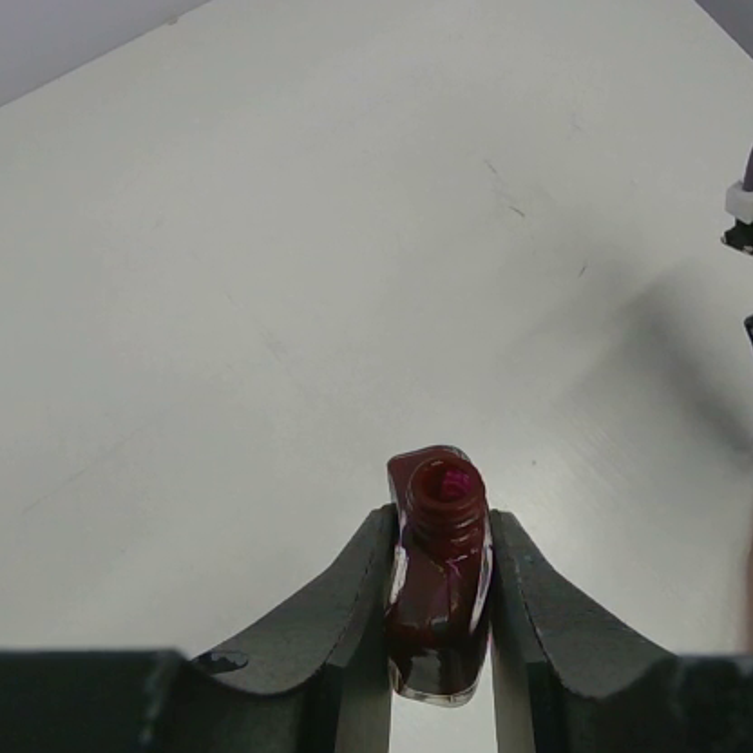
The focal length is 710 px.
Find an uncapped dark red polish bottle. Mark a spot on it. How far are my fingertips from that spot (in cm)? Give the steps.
Where the fingertips would meet: pixel (445, 523), depth ≈ 14.9 cm
Uncapped dark red polish bottle: pixel (440, 576), depth ≈ 12.0 cm
Forward = object depth - fingertip depth = 12.0 - 14.9 = -2.9 cm
Right of the fingertips ≈ 0.0 cm
Down from the fingertips ≈ 0.6 cm
Distance = sqrt(forward^2 + right^2 + down^2) = sqrt((-2.9)^2 + 0.0^2 + 0.6^2) = 3.0 cm
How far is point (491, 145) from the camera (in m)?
0.56
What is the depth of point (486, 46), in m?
0.58
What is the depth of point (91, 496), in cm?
44.5
